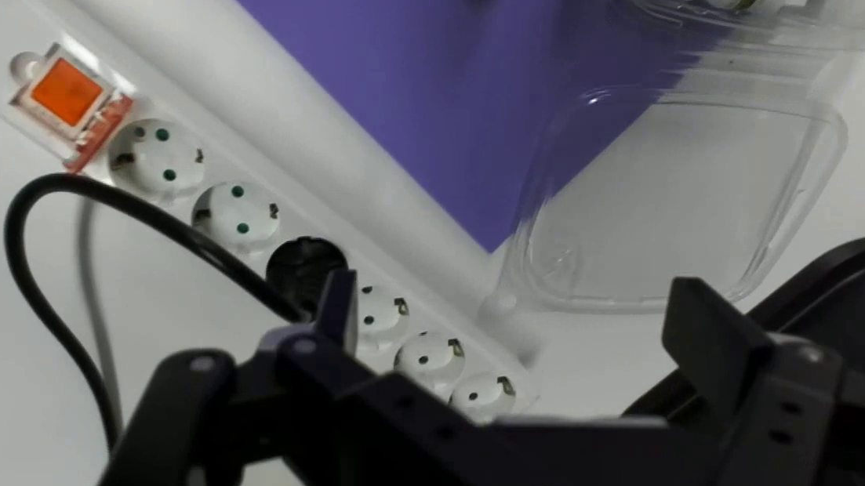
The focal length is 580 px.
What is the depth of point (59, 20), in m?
0.229
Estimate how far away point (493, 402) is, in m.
0.338
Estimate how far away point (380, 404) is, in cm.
9.1
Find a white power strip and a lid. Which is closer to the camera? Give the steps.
White power strip: pixel (179, 160), depth ≈ 26.6 cm
Lid: pixel (688, 203), depth ≈ 34.9 cm
Comparison: 26.6 < 34.9
Closer: white power strip
